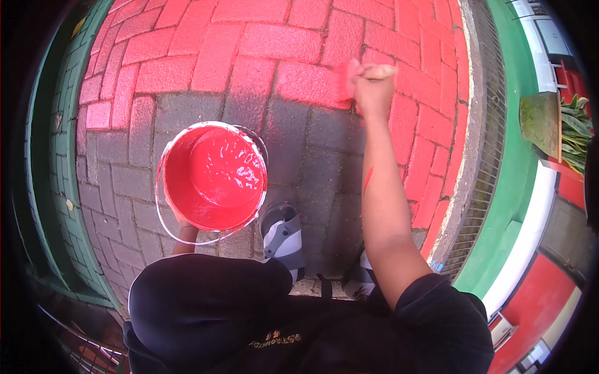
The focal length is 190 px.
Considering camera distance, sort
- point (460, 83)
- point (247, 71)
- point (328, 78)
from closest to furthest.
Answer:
1. point (247, 71)
2. point (328, 78)
3. point (460, 83)

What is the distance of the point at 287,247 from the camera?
479 mm

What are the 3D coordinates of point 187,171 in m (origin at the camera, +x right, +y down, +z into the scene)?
(-0.249, -0.029, 0.346)

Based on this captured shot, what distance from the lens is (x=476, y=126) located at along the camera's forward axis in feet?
1.82

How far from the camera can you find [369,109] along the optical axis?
1.008ft

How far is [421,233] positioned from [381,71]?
1.983ft

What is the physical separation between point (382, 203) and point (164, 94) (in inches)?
22.68

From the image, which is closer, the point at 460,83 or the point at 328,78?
the point at 328,78

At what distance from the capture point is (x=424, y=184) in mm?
566

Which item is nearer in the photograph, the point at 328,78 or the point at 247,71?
the point at 247,71

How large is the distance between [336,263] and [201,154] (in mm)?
503

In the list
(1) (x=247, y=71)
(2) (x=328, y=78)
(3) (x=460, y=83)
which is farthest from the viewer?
(3) (x=460, y=83)

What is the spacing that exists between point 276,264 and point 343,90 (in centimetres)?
45.4

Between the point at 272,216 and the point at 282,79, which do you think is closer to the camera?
the point at 282,79

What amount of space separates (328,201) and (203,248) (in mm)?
403

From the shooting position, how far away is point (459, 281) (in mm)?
802

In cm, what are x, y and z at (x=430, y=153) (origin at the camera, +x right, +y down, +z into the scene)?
(41.1, -10.6, 53.5)

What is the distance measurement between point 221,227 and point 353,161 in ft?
1.17

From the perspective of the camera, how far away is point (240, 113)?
414mm

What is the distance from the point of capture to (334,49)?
402mm

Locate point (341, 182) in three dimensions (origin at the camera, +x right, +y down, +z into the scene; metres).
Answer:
(0.094, -0.009, 0.507)

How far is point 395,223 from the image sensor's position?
11.46 inches

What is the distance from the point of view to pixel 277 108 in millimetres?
430
